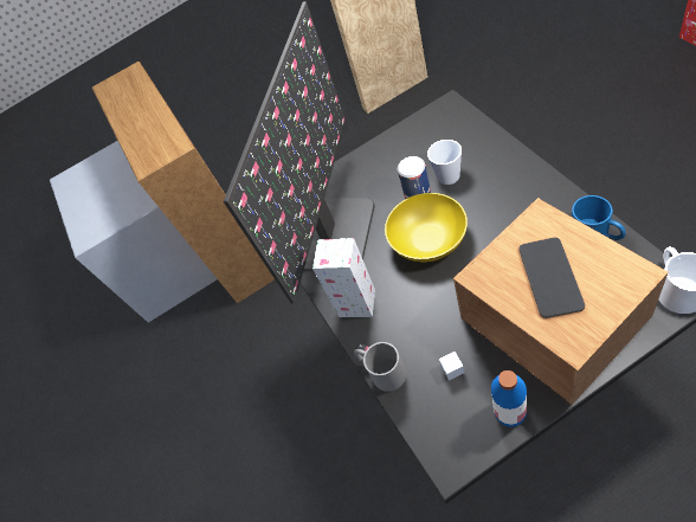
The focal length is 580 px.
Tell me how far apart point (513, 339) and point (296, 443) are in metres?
0.986

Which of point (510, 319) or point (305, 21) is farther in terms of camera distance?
point (305, 21)

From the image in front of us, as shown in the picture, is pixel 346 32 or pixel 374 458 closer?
pixel 374 458

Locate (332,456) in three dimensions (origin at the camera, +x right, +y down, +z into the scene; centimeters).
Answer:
(-5.0, 62.0, 183.4)

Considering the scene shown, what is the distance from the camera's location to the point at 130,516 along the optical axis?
6.209ft

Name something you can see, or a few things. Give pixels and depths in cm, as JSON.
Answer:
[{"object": "bowl", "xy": [426, 226], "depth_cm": 137.5}, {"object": "bottle", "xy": [509, 399], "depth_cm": 97.8}, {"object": "mug", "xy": [382, 362], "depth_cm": 120.6}]

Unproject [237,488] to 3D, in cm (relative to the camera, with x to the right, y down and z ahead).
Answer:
(-35.4, 72.8, 185.5)

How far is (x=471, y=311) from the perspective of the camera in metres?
1.218

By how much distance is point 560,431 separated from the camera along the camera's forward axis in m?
1.699

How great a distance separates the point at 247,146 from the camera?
993 millimetres

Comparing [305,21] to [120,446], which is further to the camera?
[120,446]

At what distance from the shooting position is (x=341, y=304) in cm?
124.8

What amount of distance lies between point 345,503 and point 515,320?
39.74 inches

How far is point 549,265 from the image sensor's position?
104.7 centimetres

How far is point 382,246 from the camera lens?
4.526 ft

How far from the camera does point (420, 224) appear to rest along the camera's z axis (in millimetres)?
1382

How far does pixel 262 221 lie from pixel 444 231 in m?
0.491

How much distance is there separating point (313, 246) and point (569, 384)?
0.665m
